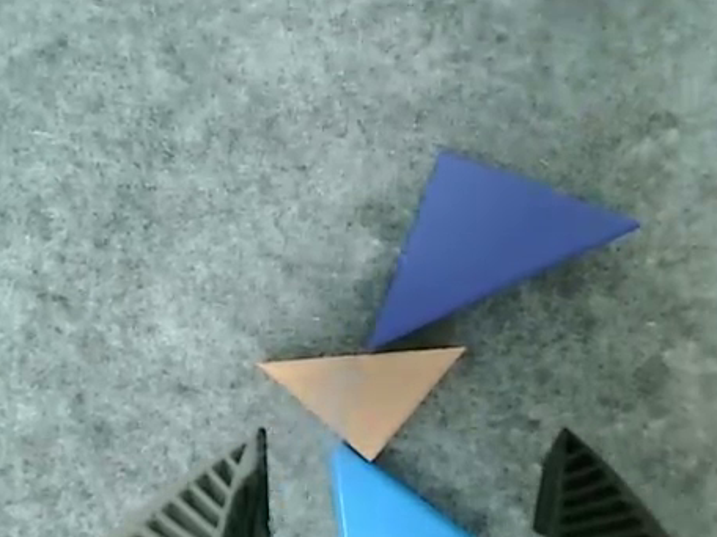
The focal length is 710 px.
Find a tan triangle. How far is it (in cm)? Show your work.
Position in the image: (365, 393)
Endpoints: (361, 354), (369, 457)
Size in pixels = √((369 − 361)² + (457 − 354)²) = 103 px
True size ≈ 2.4 cm
Distance from the camera = focal length × true size / size in pixels = 710 × 2.4 / 103 = 16.5 cm
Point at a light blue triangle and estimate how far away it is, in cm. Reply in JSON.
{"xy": [390, 523], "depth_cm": 15.9}
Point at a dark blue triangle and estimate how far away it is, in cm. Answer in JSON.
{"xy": [485, 241], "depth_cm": 15.8}
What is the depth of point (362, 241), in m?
0.166
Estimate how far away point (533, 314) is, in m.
0.167
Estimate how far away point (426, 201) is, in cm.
15.9
